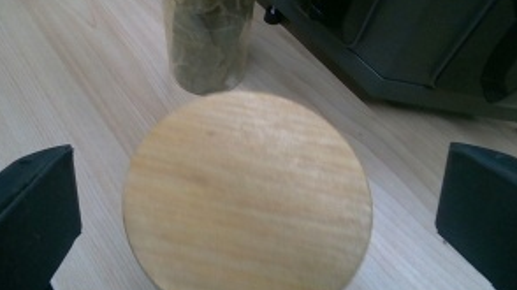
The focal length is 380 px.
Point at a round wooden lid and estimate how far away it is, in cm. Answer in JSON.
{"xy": [248, 201], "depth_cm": 10.0}
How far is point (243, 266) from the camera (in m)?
0.092
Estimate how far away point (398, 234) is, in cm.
25.7
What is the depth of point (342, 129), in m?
0.300
